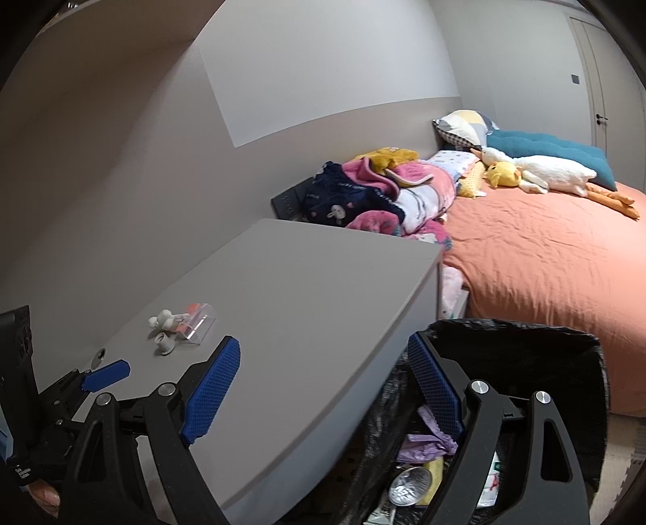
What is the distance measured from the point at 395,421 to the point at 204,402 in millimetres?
293

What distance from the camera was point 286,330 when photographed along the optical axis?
0.313 metres

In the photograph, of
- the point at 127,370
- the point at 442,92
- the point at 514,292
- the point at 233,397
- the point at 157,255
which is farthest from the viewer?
the point at 442,92

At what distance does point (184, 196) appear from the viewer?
50.4 cm

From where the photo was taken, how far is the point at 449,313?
1.671 ft

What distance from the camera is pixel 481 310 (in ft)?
2.119

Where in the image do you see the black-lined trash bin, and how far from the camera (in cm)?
(520, 364), 30.0 cm

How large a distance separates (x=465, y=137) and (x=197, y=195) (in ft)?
5.347

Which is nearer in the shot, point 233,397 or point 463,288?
point 233,397

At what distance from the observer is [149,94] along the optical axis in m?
0.348

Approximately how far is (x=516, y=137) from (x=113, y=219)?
6.918 feet

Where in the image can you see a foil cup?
(409,485)

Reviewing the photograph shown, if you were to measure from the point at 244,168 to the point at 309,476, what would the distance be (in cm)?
67.6

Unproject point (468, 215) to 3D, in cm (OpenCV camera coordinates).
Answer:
(60.7, -24.2, 89.6)

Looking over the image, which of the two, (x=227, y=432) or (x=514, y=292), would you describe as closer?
(x=227, y=432)

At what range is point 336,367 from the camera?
0.247 m

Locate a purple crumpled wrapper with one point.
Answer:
(428, 439)

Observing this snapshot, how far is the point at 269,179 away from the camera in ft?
2.170

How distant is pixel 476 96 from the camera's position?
1.703m

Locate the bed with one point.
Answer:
[545,258]

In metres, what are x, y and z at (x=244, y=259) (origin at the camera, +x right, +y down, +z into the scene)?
(-0.167, -0.028, 0.509)
